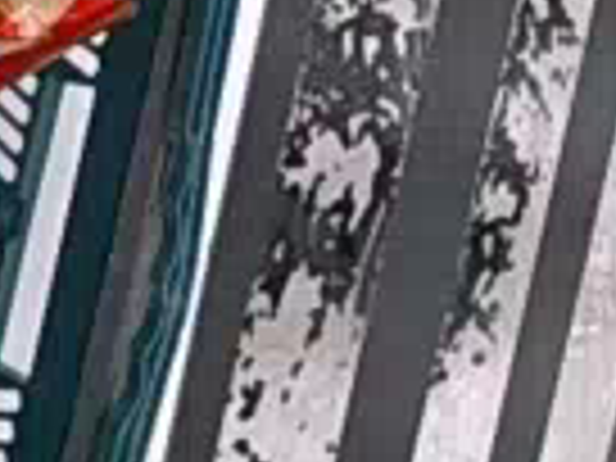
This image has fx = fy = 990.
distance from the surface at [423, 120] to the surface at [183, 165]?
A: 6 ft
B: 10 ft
A
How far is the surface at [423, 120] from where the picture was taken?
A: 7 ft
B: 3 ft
A
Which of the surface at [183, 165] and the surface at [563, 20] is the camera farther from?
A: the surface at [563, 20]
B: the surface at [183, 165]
A
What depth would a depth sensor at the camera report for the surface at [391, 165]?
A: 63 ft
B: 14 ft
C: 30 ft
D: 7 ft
D
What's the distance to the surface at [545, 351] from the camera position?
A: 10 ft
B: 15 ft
A
